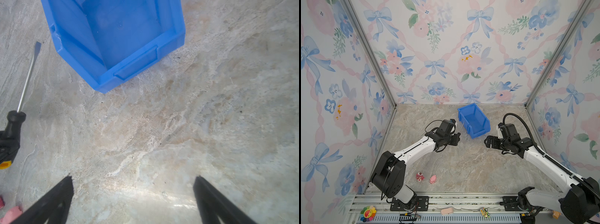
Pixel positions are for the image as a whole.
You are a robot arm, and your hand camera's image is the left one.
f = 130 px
How far ahead along the tool axis is the blue bin at pixel (134,65) from the TCP?
Answer:
5.3 inches.
How far ahead along the tool axis is the yellow end cap at pixel (4,164) from the TCP?
Answer:
2.9 inches.
gripper to the yellow end cap at pixel (4,164): go left or go right?
Answer:
Left.
Across and up/down, how far is the blue bin at pixel (134,65) from where the TCP is pointing?
Answer:
Left: 0.2 inches / up: 2.5 inches.
